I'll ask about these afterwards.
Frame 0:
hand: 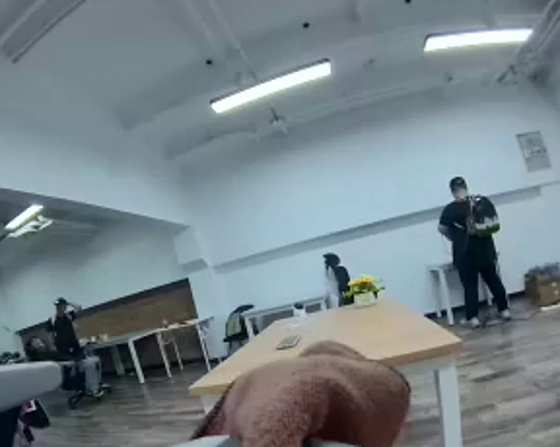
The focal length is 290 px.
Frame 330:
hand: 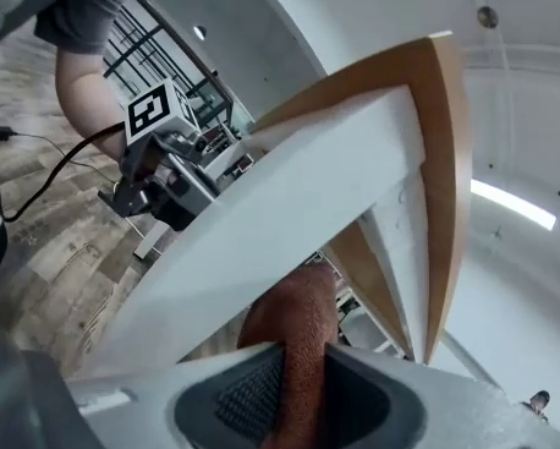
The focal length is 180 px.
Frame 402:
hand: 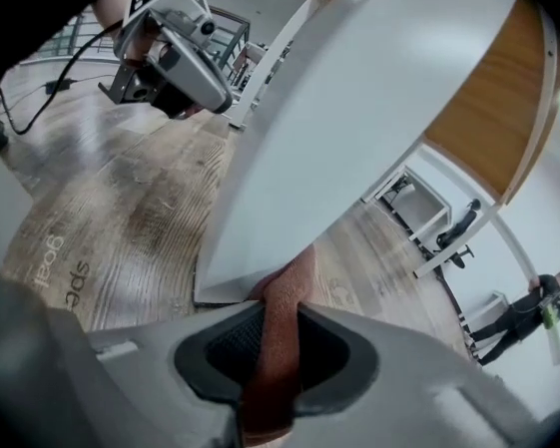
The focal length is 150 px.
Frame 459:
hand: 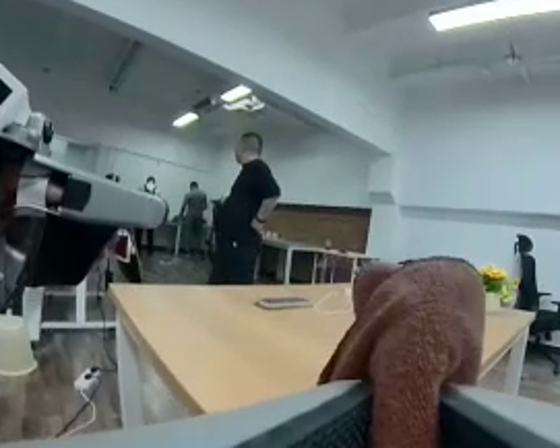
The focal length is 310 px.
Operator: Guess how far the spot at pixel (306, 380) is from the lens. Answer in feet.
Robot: About 1.4 feet from the camera.
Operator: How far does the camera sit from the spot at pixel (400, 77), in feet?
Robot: 11.5 feet or so.
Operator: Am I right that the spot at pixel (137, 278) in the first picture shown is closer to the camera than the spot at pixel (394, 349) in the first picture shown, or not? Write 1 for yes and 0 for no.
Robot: 0
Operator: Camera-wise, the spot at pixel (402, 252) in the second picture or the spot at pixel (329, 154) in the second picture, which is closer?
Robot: The spot at pixel (329, 154) in the second picture is in front.
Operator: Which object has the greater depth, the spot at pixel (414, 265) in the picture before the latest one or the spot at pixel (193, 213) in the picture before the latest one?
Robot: It's the spot at pixel (414, 265) in the picture before the latest one.
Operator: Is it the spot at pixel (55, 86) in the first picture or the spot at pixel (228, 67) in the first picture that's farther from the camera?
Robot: The spot at pixel (228, 67) in the first picture is farther.
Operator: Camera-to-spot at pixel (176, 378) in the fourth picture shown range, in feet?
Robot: 1.3 feet or so.
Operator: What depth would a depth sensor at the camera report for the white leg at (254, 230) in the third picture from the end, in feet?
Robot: Roughly 0.3 feet.
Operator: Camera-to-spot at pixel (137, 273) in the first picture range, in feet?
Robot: Around 14.8 feet.
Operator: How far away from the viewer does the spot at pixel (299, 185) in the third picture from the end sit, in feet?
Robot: The spot at pixel (299, 185) in the third picture from the end sits about 0.3 feet away.
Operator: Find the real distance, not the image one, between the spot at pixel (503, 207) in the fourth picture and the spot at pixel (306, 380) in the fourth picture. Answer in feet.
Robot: Somewhere around 10.6 feet.
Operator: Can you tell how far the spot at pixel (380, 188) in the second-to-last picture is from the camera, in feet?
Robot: Looks like 3.5 feet.
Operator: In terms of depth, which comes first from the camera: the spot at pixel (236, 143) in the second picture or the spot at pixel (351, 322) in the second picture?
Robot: The spot at pixel (236, 143) in the second picture is nearer.
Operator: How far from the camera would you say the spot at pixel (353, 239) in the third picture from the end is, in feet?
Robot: It's 1.4 feet away.
